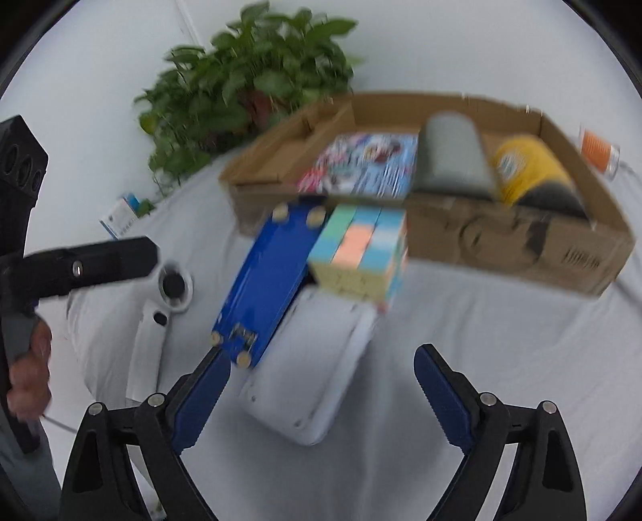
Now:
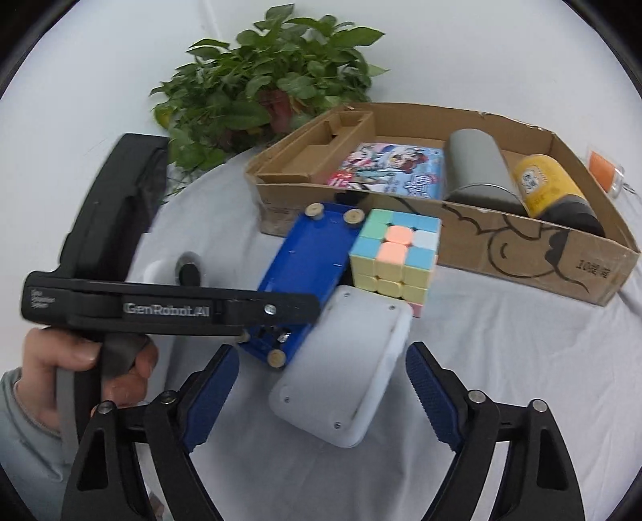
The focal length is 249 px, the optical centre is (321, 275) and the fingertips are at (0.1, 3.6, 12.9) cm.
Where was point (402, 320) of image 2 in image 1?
[363, 320]
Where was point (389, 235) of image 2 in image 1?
[348, 234]
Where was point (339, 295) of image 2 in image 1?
[303, 297]
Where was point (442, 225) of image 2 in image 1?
[407, 219]
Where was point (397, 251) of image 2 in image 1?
[355, 251]
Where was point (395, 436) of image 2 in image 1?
[357, 434]
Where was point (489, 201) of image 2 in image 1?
[457, 192]
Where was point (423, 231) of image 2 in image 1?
[384, 228]
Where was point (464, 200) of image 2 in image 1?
[431, 192]
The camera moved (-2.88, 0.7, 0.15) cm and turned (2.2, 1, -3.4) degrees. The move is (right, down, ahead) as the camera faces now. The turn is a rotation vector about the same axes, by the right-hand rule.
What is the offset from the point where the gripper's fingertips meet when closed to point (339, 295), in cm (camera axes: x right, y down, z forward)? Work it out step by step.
Same point in image 1: (303, 297)
Lens distortion: small
Corrected for the turn = (303, 297) rotated by (-2.2, -1, 3.4) degrees = (297, 305)
Disparity in x = 297 - 339 = -42 px
Pixels from centre = 297 - 321 = -24 px
Depth = (focal length * move right - pixels from centre * move ahead) / disparity = (249 * (-2.88) - (-24) * 0.15) / (-42) = (-717.12 - (-3.6)) / (-42) = -713.52 / (-42) = 17.0 cm
Right of the camera = (x - centre x) * depth / focal length = (339 - 321) * 17.0 / 249 = 1.2 cm
Down from the camera = (y - centre y) * depth / focal length = (295 - 275) * 17.0 / 249 = 1.4 cm
Offset = (right, down, depth) - fingertips = (1.2, 1.4, 17.0) - (0.1, 3.6, 12.9) = (1.1, -2.2, 4.1) cm
If I closed now, would that point be between the fingertips? no
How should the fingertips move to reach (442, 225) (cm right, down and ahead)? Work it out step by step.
Same point in image 1: (407, 219)
Lens distortion: too large to triangulate
Depth ≈ 16.7 cm
Right of the camera ≈ 9.0 cm
Down from the camera ≈ -3.7 cm
Offset = (right, down, depth) - fingertips = (9.0, -3.7, 16.7) - (0.1, 3.6, 12.9) = (8.9, -7.3, 3.8) cm
If I closed now, would that point be between the fingertips? no
